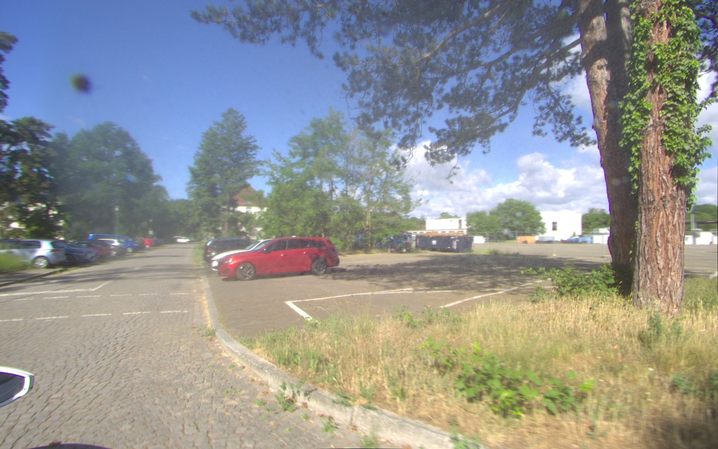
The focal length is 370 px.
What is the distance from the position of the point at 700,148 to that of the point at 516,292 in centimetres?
474

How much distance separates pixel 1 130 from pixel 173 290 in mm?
63679

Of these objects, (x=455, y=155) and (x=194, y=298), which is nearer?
(x=194, y=298)

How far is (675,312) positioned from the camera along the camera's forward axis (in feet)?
18.6

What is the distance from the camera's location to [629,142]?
595cm

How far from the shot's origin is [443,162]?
43.6 feet

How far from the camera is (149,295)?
9.83 m

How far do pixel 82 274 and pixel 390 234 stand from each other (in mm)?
19056

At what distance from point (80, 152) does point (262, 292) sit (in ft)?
298

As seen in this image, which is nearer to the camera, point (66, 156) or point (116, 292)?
point (116, 292)

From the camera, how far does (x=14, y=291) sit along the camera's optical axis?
403 inches

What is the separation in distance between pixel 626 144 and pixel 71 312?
10.5 meters

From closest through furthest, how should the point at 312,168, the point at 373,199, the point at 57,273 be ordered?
1. the point at 57,273
2. the point at 312,168
3. the point at 373,199

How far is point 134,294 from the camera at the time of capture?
9.78 m

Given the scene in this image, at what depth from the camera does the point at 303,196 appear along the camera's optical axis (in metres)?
26.0

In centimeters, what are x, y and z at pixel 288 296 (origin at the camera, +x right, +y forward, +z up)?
(-179, 919, -157)

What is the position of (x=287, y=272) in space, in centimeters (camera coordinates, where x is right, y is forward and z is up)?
(-297, 1516, -164)

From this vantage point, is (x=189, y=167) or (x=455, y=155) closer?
(x=455, y=155)

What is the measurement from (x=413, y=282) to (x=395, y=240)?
20.8 metres

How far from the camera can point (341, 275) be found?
1352 centimetres

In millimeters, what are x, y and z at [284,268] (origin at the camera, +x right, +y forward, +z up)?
(-2765, 13538, -1310)

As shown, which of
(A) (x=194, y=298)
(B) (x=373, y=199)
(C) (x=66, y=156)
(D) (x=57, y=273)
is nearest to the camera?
(A) (x=194, y=298)

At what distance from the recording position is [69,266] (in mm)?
19430
